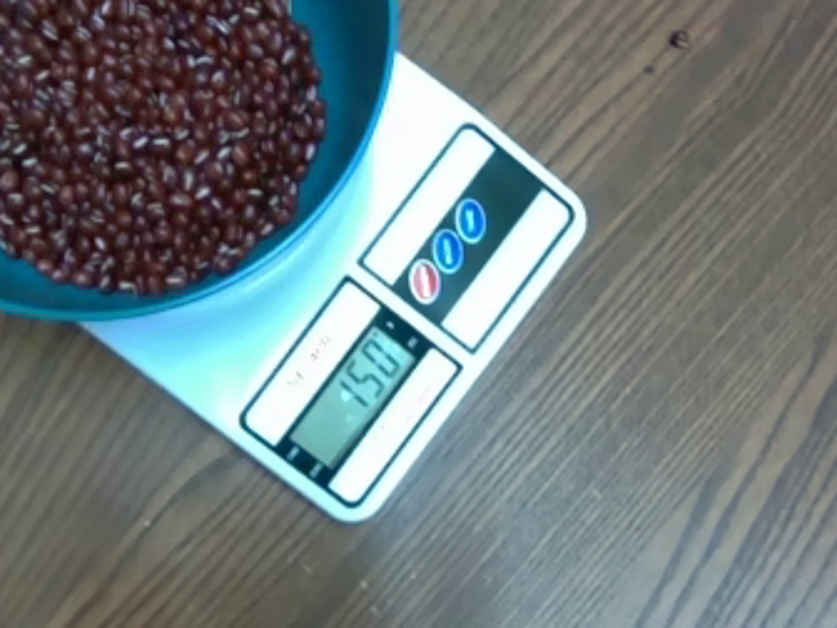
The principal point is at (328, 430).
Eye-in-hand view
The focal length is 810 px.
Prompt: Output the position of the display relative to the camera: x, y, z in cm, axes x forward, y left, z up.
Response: 30.1, -1.3, 1.8

